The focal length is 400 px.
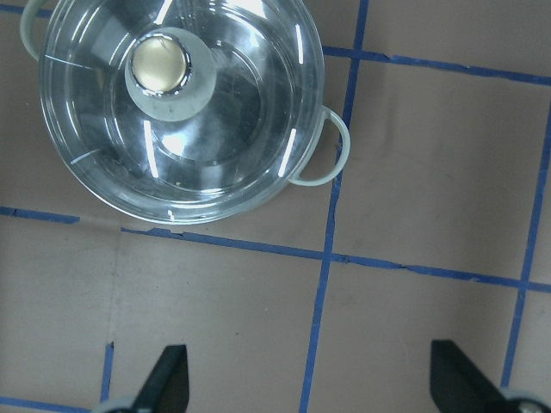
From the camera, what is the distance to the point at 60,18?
334 mm

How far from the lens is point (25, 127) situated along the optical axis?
478 millimetres

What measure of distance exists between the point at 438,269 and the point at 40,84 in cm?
45.3

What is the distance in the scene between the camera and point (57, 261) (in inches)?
19.20

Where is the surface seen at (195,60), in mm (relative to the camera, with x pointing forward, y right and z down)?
(289, -59, -105)

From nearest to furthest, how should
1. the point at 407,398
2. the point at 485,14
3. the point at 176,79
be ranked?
the point at 176,79
the point at 485,14
the point at 407,398

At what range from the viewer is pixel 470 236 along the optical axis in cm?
47.5

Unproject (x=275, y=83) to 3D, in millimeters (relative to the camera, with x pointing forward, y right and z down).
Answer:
(418, -2, -128)

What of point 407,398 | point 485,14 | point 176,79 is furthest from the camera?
point 407,398

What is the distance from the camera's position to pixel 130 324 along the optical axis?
0.491m

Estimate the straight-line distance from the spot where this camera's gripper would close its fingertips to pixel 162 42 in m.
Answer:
0.225

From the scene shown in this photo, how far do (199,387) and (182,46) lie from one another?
0.400 metres

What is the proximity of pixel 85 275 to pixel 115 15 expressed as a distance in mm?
300

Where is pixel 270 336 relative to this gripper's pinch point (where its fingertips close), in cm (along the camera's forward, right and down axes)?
(32.8, -2.0, 10.1)

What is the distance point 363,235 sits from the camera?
477 mm

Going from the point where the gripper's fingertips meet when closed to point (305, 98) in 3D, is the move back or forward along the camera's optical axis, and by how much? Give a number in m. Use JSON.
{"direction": "forward", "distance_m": 0.182}

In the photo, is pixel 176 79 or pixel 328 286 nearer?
pixel 176 79

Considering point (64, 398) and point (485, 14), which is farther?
point (64, 398)

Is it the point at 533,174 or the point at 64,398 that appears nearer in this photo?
the point at 533,174

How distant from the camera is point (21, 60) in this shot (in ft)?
1.549

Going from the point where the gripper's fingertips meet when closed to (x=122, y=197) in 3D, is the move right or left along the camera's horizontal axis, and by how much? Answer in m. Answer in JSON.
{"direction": "left", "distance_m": 0.144}

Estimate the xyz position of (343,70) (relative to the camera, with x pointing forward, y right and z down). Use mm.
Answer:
(465, 76, -158)

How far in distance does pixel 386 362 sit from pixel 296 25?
39.2 cm

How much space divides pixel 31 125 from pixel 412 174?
457 millimetres

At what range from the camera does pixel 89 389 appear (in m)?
0.497

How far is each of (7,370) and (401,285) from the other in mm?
501

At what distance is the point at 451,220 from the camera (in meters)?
0.474
